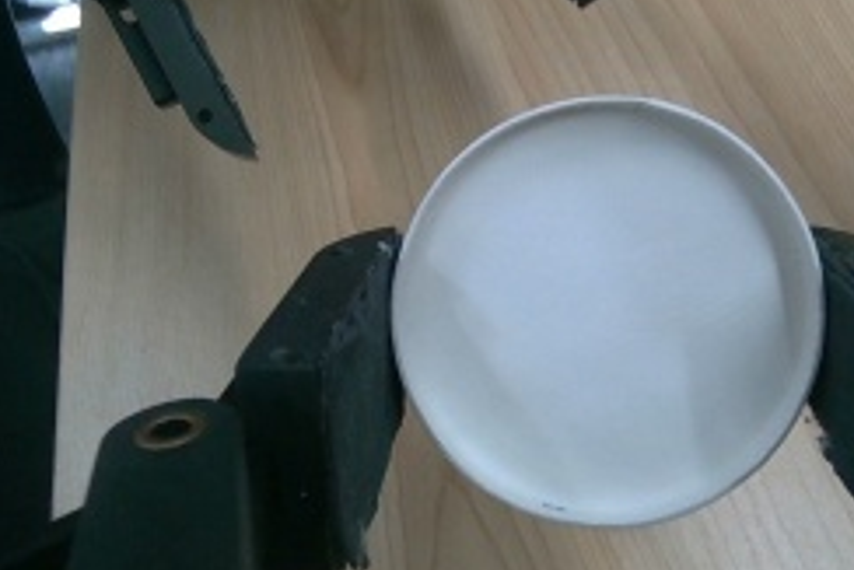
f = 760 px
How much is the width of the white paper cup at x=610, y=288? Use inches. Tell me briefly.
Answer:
The breadth of the white paper cup at x=610, y=288 is about 2.0in.
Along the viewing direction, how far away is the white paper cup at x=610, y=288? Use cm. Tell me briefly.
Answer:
The distance between the lens and the white paper cup at x=610, y=288 is 9.3cm.
